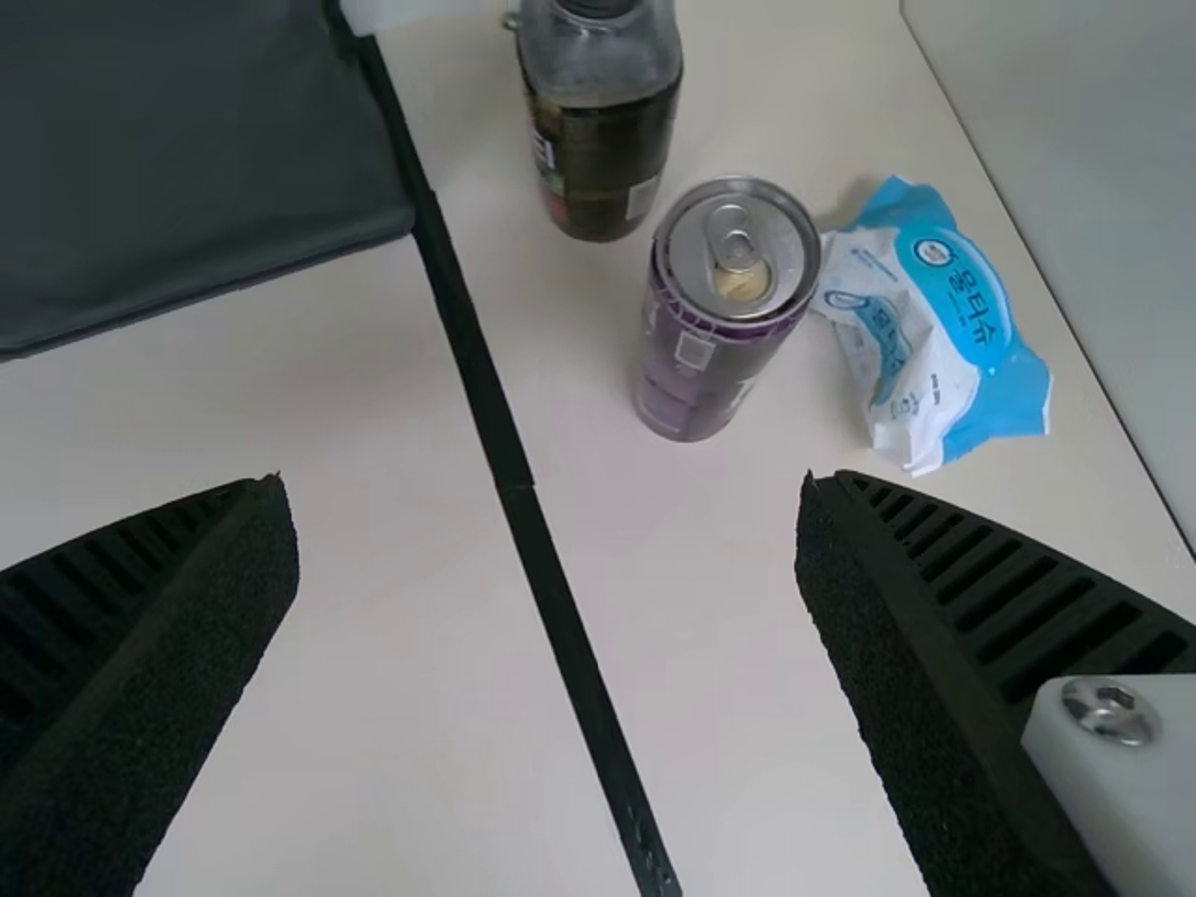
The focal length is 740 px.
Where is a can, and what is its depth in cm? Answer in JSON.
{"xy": [737, 251], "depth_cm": 24.0}
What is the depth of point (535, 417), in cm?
38.3
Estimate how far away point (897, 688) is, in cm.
8.0
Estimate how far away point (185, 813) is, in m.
0.339
